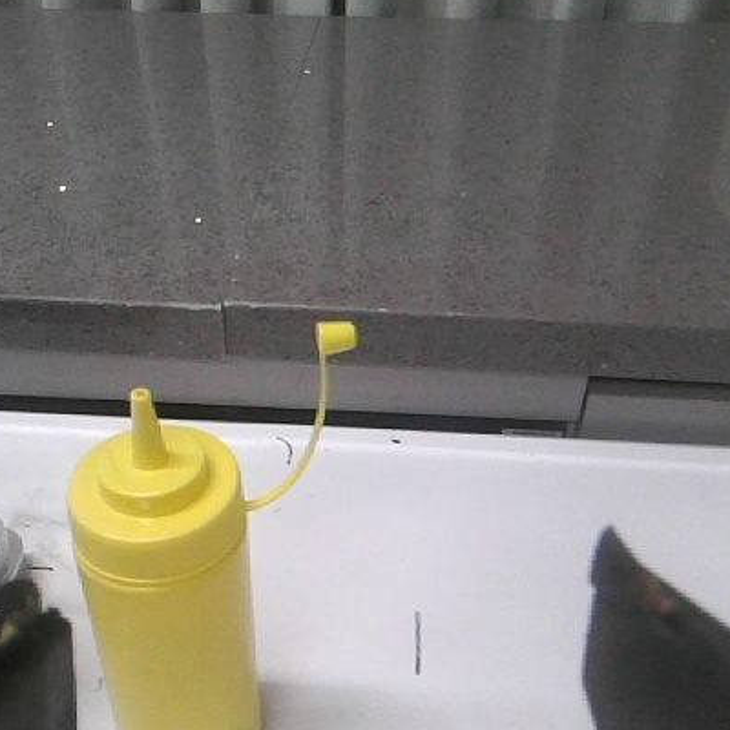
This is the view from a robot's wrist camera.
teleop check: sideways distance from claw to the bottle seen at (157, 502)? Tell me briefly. Something like 5.2 cm to the left.
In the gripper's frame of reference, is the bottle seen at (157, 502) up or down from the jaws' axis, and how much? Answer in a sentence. Move 6.6 cm down.
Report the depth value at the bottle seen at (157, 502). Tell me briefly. Around 29.3 cm.
